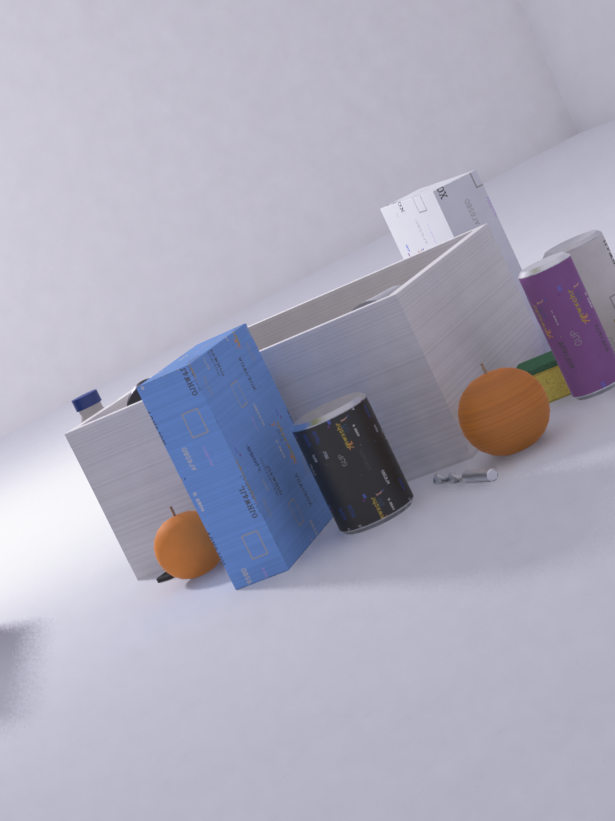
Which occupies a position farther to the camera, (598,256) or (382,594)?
(598,256)

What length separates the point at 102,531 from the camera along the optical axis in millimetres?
2357

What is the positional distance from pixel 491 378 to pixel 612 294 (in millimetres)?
293

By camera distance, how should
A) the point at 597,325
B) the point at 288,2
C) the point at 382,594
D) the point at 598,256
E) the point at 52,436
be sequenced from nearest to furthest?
the point at 382,594, the point at 597,325, the point at 598,256, the point at 52,436, the point at 288,2

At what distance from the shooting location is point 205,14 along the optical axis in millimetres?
4860

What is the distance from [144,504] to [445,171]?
11.115 ft

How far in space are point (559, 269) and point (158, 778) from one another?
2.329ft

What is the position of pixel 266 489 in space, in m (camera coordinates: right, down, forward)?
(-0.037, 0.071, 1.673)

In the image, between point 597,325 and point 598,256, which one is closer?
point 597,325

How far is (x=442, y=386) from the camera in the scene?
1.746 metres

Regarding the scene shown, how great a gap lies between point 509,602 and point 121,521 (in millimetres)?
744

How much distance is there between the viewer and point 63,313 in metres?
4.606

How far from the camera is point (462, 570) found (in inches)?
54.48

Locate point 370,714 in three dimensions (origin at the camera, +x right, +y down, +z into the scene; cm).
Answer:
(3.9, 18.8, 115.8)

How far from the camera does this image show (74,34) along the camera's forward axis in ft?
15.375

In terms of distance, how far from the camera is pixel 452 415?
1.744 metres

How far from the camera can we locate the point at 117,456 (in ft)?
6.220
